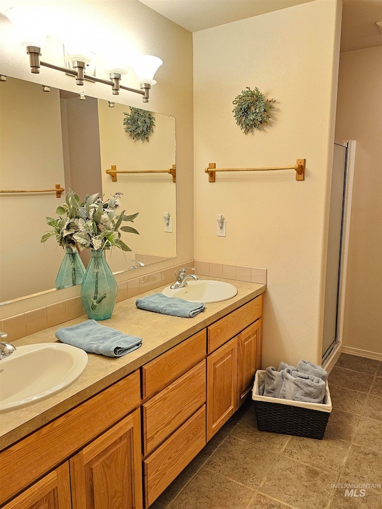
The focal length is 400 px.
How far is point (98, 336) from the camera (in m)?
1.61
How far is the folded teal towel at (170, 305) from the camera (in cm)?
206.4
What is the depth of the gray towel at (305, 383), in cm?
224.8
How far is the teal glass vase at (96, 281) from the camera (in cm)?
188.6
